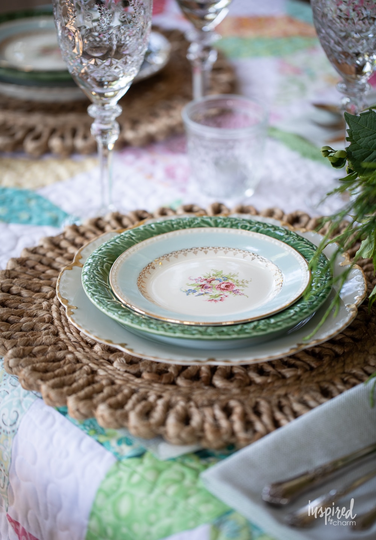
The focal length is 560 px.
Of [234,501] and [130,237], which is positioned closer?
[234,501]

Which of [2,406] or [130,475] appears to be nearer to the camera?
[130,475]

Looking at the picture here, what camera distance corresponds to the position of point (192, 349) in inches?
16.1

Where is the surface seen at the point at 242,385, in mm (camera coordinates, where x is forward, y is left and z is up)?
(407, -40, -85)

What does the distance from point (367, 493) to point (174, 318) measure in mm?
170

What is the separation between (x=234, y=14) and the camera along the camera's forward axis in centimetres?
140

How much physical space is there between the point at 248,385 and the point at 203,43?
2.24 ft

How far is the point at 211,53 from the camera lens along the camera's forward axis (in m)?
0.92

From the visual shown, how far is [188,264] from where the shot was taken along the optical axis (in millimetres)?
497

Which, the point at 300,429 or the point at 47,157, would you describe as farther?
the point at 47,157

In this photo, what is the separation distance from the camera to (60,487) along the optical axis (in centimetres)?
40

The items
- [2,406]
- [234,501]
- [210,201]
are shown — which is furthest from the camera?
[210,201]

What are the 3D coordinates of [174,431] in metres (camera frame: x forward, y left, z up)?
(0.36, 0.01, -0.10)

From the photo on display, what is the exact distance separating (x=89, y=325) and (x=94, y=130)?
347 millimetres

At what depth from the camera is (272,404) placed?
1.28 feet

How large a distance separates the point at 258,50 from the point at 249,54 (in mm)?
31

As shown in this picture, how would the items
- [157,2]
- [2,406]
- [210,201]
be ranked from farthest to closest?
[157,2]
[210,201]
[2,406]

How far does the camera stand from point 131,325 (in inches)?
15.5

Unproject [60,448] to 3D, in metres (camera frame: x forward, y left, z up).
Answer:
(0.41, 0.09, -0.13)

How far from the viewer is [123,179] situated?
2.77 feet

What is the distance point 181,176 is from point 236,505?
1.94 feet

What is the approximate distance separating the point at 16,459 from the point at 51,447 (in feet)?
0.15

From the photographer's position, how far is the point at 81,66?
0.61 meters
